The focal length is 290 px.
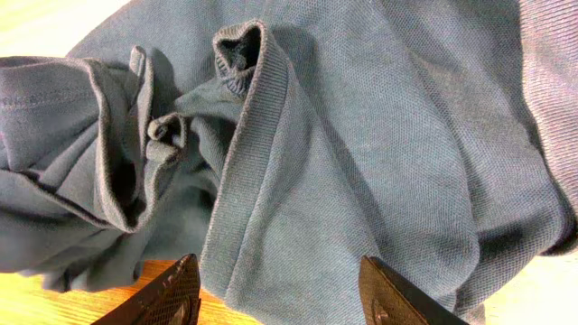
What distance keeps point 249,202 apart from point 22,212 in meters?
0.162

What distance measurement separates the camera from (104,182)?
17.6 cm

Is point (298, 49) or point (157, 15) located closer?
point (298, 49)

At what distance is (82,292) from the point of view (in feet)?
0.946

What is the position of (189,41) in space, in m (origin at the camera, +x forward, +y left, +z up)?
(0.184, 0.061, 0.076)

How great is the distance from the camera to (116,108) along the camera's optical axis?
0.186 m

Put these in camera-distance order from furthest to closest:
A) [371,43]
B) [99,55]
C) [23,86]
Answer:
[99,55], [23,86], [371,43]

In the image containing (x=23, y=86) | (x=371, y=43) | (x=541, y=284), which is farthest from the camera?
(x=23, y=86)

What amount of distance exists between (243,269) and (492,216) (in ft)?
0.407

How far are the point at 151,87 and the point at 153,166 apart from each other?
0.181 feet

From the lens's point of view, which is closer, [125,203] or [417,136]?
[417,136]

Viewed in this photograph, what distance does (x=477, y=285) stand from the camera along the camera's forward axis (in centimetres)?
13.2

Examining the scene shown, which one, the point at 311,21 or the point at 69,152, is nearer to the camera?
the point at 311,21

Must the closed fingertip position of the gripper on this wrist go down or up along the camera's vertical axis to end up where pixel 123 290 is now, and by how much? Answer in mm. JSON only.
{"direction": "down", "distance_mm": 83}

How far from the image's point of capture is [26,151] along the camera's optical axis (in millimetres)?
187

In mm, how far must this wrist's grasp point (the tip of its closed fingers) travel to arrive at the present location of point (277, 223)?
64

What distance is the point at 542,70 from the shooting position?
0.118m

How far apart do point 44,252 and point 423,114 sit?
0.808ft

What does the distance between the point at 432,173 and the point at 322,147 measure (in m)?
0.052

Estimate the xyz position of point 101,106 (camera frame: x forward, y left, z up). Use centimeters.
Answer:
(17.8, 11.3, 3.4)

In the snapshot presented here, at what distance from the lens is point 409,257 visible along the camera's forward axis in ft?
0.421

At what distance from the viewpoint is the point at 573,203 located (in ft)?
0.392

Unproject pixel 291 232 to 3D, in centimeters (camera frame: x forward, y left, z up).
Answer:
(15.8, -0.3, -3.8)

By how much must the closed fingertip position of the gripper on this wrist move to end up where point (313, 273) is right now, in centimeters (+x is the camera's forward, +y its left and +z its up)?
(5.9, -1.5, -2.4)

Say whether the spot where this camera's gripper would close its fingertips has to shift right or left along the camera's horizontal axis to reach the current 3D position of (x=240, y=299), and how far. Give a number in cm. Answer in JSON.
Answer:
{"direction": "left", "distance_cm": 2.5}

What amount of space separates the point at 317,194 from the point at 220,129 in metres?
0.068

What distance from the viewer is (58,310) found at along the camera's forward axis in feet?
1.007
